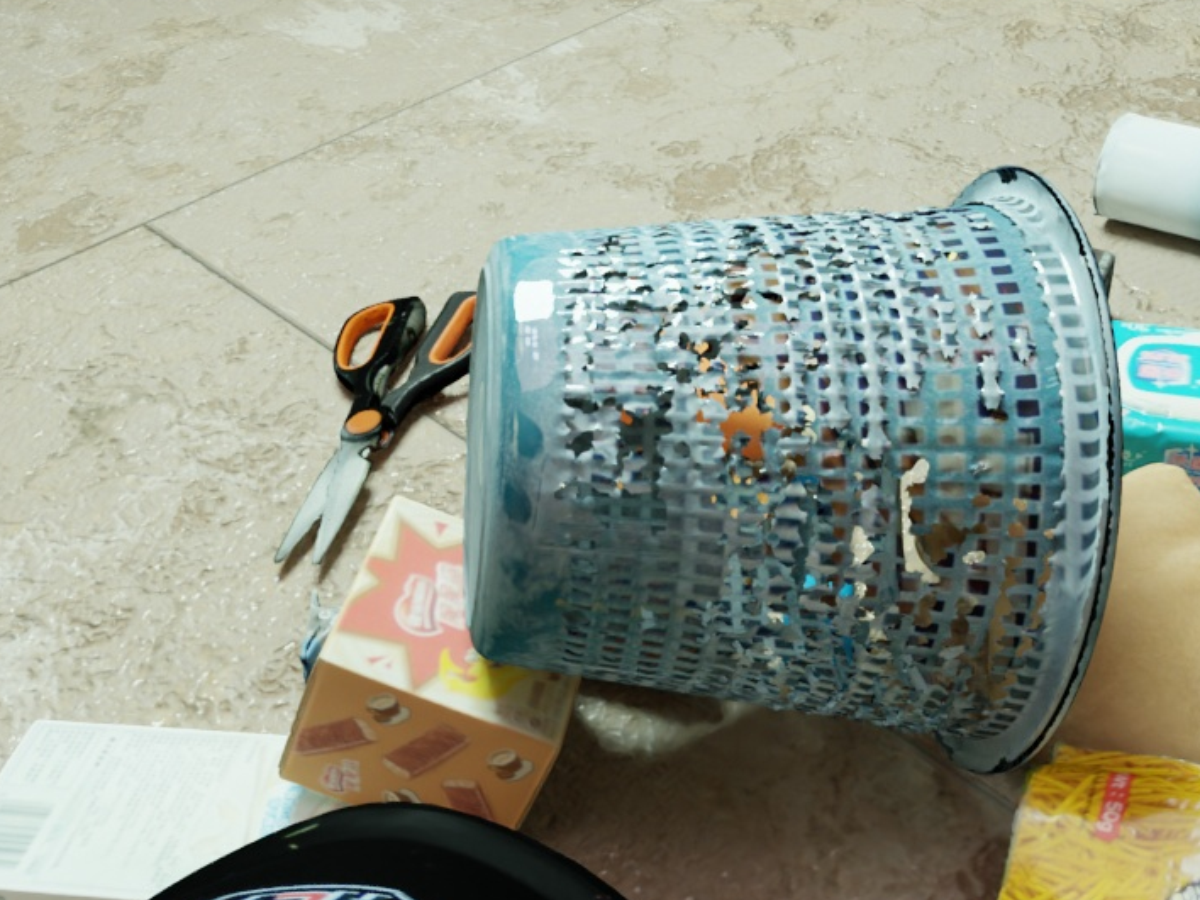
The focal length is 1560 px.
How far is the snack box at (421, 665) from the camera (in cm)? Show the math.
Opposite edges: (457, 517), (341, 802)
Physical size ≈ 12.1 cm
Size in pixels = √((457 - 341)² + (802 - 517)²) = 308 px
Depth = focal length · physical size / size in pixels = 1560 · 12.1 / 308 = 61.3 cm
